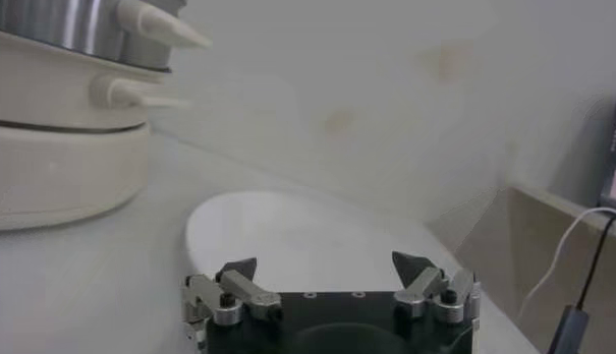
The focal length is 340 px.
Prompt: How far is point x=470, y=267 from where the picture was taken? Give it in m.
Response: 0.762 m

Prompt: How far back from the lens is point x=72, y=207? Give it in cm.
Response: 28.6 cm

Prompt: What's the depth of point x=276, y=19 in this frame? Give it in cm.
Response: 61.8 cm

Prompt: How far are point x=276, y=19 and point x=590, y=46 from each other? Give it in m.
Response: 0.600 m

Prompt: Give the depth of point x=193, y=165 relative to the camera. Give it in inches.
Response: 22.5 in

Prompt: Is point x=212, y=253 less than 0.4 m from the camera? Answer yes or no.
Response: Yes

